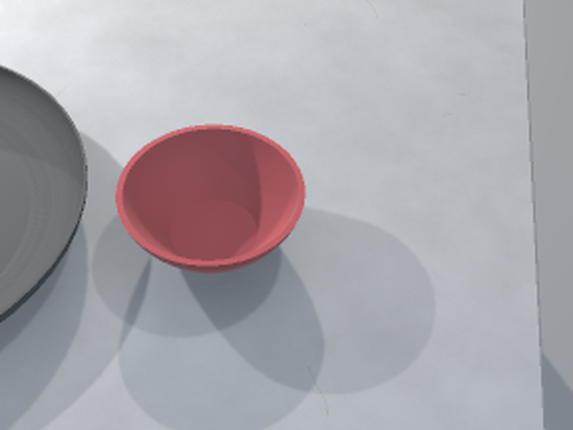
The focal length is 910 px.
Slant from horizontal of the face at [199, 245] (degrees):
0
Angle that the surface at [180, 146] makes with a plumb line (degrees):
24
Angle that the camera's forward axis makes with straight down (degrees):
40
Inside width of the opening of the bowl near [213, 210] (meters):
0.106
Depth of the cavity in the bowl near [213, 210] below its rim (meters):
0.040
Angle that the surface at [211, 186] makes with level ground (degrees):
50
